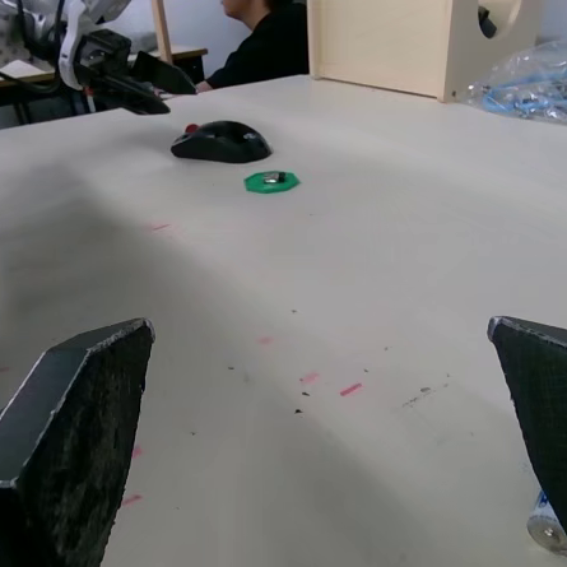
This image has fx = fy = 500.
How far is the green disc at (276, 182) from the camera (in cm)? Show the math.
Physical size: about 4.8 cm
Endpoints: (245, 182), (298, 182)
Apparent size = 298 - 245 = 53 px
Depth = focal length * physical size / apparent size = 500 * 4.8 / 53 = 45.3 cm
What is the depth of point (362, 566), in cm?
15.1
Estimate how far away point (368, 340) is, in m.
0.248
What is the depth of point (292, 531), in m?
0.163
